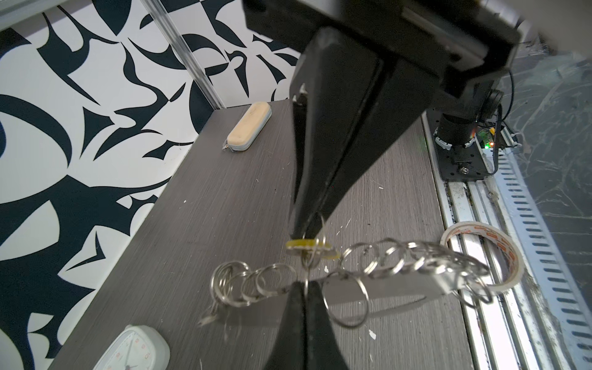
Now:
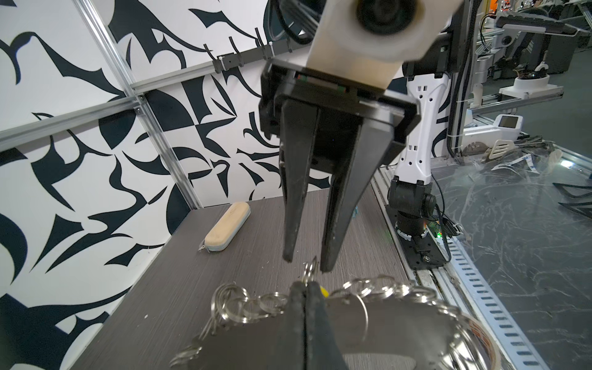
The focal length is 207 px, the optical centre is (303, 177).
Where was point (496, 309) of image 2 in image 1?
[535, 228]
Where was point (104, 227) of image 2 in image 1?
[133, 122]
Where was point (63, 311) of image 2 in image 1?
[119, 192]
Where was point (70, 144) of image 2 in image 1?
[69, 27]
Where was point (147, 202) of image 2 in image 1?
[168, 99]
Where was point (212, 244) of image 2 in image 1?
[234, 144]
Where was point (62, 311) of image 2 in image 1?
[118, 191]
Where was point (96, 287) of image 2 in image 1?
[141, 175]
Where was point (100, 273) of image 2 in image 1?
[141, 164]
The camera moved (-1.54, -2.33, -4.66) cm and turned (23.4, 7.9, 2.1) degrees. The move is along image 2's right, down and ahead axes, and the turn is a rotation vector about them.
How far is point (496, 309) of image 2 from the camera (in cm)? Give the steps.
Same point in image 1: (535, 228)
Lens distortion: small, but non-square pixels can throw off triangulation
Depth by eye ≈ 34.7 cm
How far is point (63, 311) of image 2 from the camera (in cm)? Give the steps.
Same point in image 1: (119, 192)
Lens distortion: small, but non-square pixels can throw off triangulation
Depth by eye ≈ 45.9 cm
